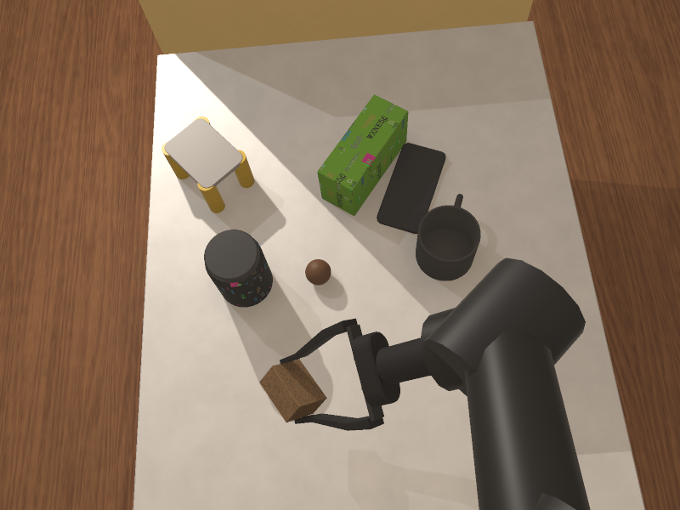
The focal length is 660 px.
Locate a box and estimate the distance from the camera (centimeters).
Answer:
(292, 390), 79.3 centimeters

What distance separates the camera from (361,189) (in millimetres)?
1016

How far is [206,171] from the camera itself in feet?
3.332

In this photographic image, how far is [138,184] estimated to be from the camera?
1.884 metres

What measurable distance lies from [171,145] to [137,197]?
88.7cm

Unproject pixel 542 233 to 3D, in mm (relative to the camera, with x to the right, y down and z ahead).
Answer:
(318, -34, 1029)

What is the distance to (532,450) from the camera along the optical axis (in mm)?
497

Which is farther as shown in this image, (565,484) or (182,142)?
(182,142)

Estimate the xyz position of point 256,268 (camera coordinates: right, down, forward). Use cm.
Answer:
(-11.7, 1.8, 91.9)

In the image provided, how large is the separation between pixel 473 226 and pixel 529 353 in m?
0.419

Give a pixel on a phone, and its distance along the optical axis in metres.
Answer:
(410, 187), 1.064 metres

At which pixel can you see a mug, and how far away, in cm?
(447, 241), 102.8 cm

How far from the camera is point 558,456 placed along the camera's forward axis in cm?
49.6

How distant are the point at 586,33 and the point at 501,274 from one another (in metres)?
1.640

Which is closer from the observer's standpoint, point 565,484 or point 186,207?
point 565,484

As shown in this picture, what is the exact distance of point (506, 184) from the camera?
1.065 metres

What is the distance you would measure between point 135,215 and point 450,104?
1.058 m

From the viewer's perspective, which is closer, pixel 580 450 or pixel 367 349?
pixel 367 349

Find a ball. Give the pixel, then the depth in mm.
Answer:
[318,272], 984 mm

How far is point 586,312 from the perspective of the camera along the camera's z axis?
97.6cm

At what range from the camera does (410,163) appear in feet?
3.546
